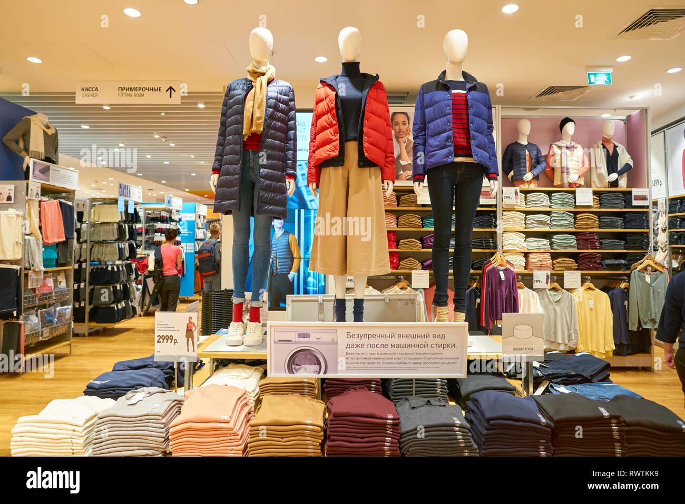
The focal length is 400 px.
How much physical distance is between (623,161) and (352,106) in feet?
13.9

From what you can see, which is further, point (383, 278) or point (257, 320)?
point (383, 278)

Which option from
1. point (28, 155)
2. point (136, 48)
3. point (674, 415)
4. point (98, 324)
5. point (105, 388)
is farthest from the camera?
point (98, 324)

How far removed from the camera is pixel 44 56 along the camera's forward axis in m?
4.15

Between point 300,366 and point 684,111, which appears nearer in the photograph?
point 300,366

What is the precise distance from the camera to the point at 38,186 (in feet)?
15.2

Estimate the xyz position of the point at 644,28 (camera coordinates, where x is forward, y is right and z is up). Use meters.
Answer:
(3.51, 2.62, 1.94)

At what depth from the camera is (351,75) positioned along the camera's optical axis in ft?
7.65

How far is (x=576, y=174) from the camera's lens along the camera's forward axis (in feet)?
16.0

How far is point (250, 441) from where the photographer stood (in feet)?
5.78

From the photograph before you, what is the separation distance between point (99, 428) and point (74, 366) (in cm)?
316

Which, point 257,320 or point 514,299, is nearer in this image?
point 257,320

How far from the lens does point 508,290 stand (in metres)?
4.23

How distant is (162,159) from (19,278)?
4.69 metres

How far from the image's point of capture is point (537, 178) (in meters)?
5.00

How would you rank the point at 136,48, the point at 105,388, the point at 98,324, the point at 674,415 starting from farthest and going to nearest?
1. the point at 98,324
2. the point at 136,48
3. the point at 105,388
4. the point at 674,415

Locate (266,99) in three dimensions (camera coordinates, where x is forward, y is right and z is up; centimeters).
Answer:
(238, -44, 90)

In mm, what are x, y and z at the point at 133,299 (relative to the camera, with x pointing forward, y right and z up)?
(6375, -3299, -755)

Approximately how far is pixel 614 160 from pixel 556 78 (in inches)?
50.8

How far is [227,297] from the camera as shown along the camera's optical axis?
139 inches

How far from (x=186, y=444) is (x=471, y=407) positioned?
4.28 feet

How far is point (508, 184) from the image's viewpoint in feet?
16.6

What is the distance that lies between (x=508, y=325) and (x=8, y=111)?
5.83 m
